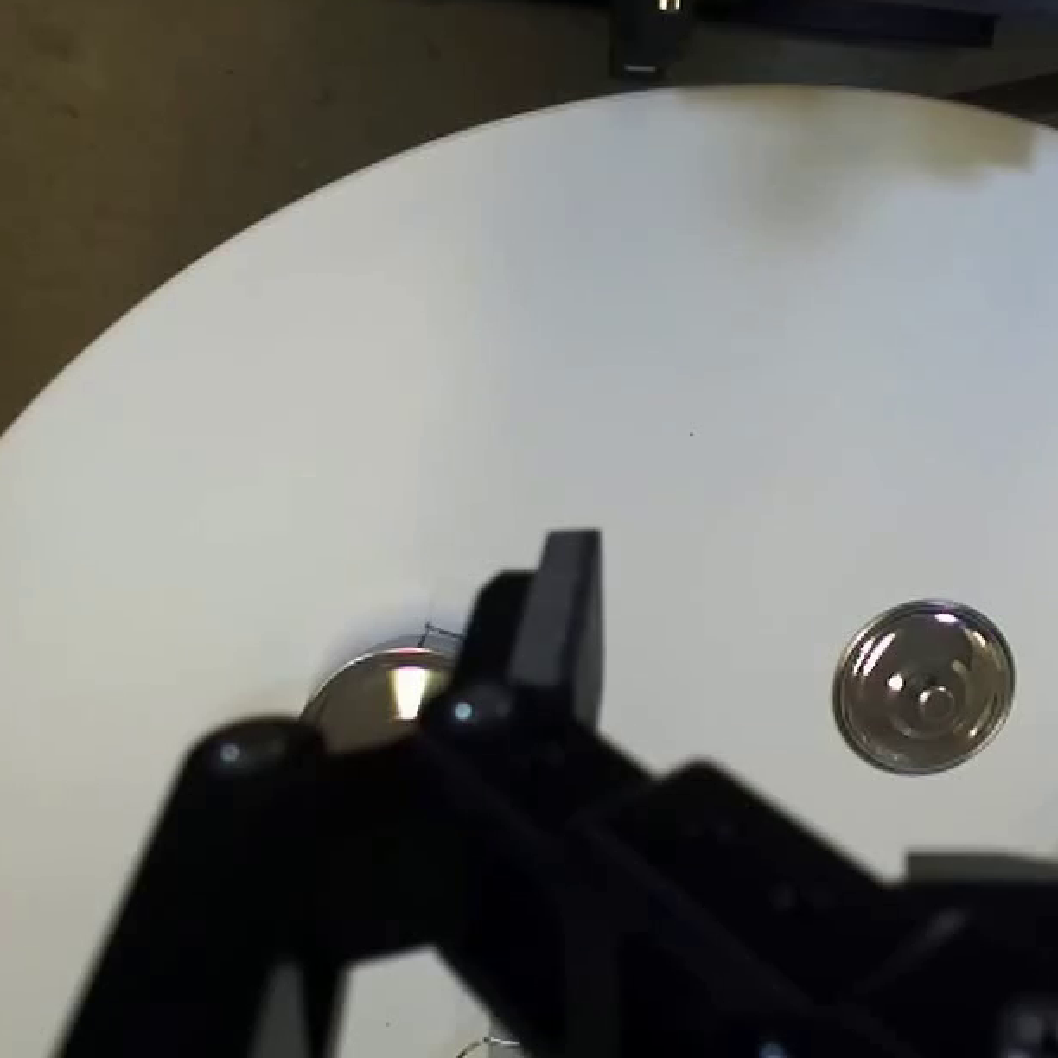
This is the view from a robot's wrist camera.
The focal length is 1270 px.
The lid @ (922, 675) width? 0.092 m.
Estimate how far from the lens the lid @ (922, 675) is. 0.636 m.
